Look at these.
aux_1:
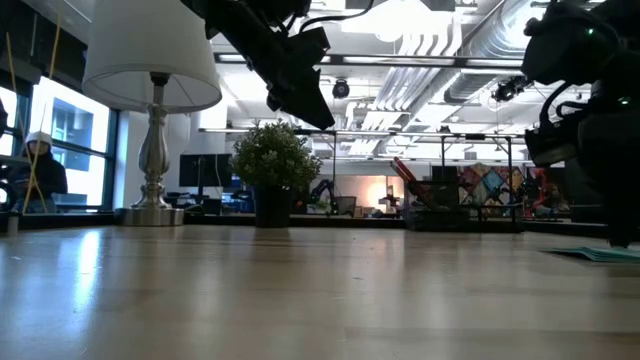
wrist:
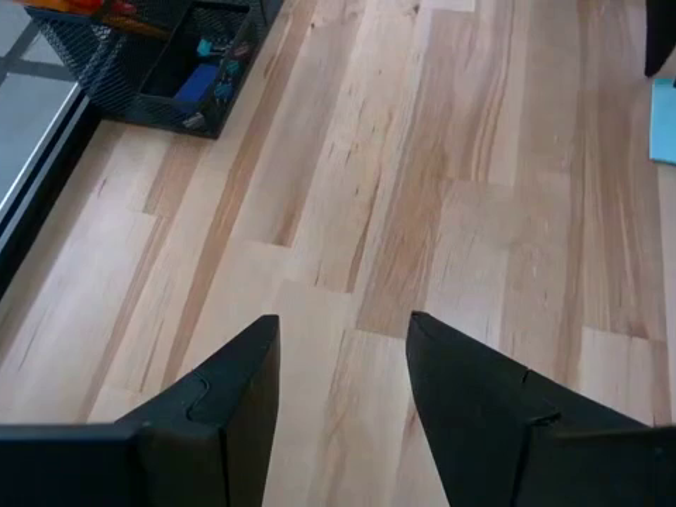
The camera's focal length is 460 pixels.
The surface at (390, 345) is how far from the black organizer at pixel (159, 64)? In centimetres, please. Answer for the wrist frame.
26.7
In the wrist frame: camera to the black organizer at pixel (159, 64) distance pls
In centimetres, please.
33.8
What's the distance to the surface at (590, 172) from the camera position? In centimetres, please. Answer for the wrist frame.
31.3
